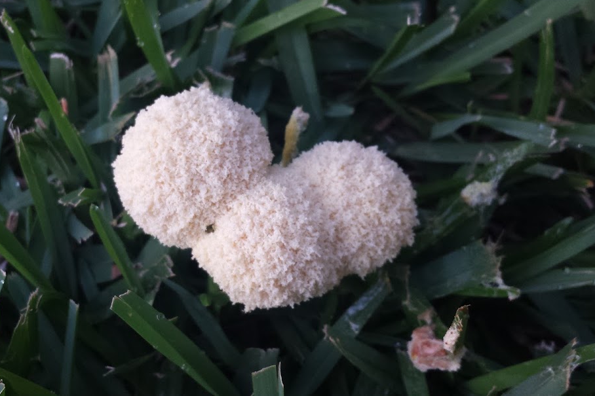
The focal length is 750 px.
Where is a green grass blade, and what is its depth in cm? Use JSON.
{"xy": [50, 99], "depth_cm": 21.5}
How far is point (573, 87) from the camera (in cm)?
26.1
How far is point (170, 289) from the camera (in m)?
0.23
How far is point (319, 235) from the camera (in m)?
0.19
